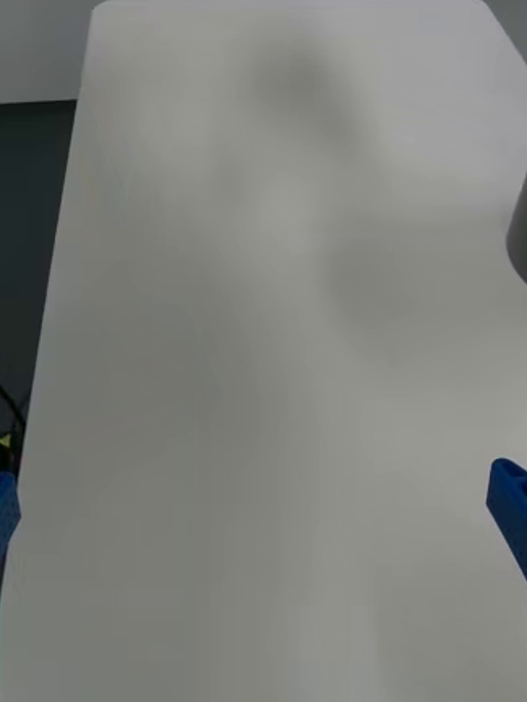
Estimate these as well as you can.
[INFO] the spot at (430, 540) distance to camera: 46.7 centimetres
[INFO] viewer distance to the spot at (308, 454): 50.1 centimetres
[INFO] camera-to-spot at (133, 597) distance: 42.9 centimetres
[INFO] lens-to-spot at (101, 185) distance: 65.9 centimetres
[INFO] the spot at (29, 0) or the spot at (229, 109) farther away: The spot at (29, 0)
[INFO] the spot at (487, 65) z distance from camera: 84.0 centimetres
